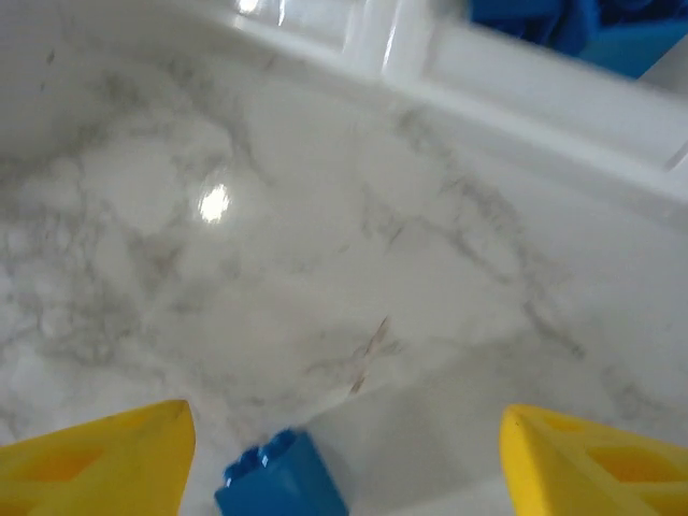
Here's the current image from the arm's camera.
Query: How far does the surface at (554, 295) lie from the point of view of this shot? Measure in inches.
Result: 6.8 inches, roughly.
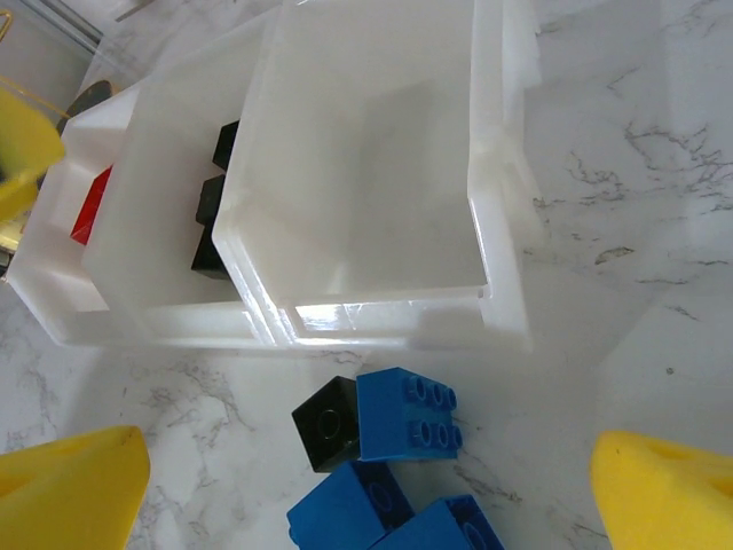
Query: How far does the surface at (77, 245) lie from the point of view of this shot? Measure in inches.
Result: 14.3 inches, roughly.
